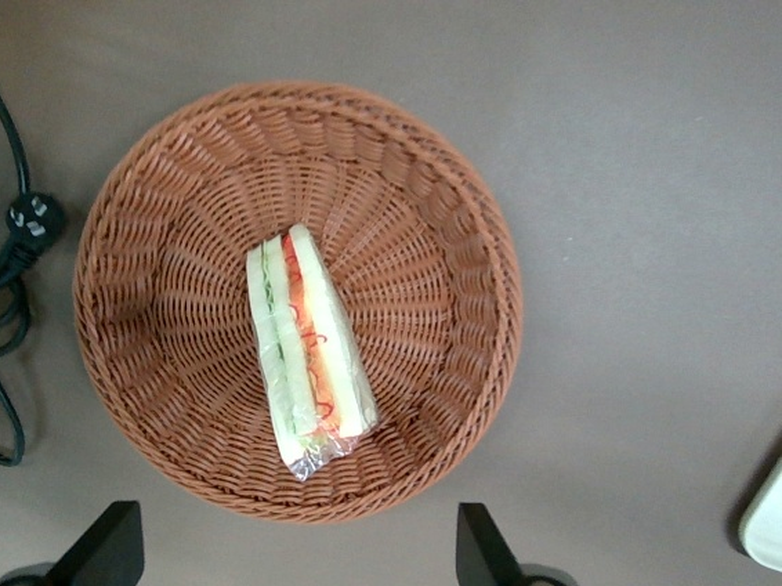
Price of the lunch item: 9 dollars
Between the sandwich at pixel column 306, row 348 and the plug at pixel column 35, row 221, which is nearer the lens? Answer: sandwich
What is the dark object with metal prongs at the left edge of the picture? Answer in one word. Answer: Plug
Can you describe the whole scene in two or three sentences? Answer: A wrapped sandwich lies in a round, reddish-brown woven basket on a plain grey surface. A black cable with a plug is at the left edge, and part of a white object shows at the lower right. Two dark gripper fingers reach in from the bottom edge.
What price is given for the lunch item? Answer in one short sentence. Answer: The lunch item costs 9 dollars.
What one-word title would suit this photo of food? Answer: Sandwich
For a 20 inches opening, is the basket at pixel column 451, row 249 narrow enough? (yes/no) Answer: Yes
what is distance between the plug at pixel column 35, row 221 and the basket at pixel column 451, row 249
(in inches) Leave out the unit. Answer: 11.0
